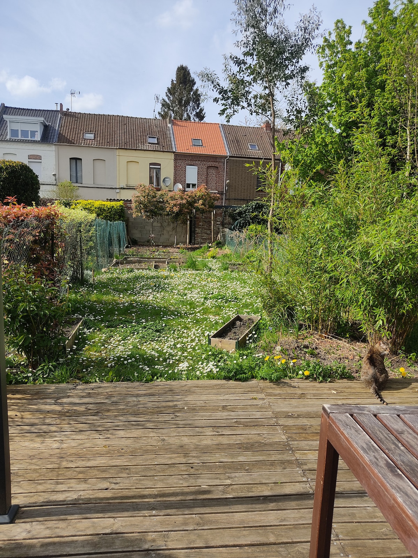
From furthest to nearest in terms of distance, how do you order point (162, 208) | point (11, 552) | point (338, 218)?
point (162, 208), point (338, 218), point (11, 552)

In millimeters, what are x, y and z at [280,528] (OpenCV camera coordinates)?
(363, 1262, 1880)

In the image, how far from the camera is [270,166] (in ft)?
17.9

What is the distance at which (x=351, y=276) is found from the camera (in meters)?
3.96

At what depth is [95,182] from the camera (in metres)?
25.1

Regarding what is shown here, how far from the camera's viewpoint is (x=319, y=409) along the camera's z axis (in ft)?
10.5

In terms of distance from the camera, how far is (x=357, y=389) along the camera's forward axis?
3.62m

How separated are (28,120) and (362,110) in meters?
24.1

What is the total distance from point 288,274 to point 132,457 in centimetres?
335

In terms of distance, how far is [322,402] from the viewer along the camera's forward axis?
10.9 ft

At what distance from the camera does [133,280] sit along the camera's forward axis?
10258mm

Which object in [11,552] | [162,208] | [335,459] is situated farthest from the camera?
[162,208]

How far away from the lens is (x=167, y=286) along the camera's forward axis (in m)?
9.40

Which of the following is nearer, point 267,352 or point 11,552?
point 11,552

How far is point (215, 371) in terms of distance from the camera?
13.3 ft

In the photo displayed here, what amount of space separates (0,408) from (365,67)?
1766 centimetres

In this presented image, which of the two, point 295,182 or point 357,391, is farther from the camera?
point 295,182

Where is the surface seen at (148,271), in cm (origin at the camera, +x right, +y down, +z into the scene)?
(-192, -25, 1189)

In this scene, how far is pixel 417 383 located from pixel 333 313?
4.25ft

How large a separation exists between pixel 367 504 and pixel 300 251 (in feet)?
10.7

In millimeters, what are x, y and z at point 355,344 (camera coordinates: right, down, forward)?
(1893, 849, 4797)

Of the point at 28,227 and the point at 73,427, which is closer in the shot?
the point at 73,427

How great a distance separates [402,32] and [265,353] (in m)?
10.4
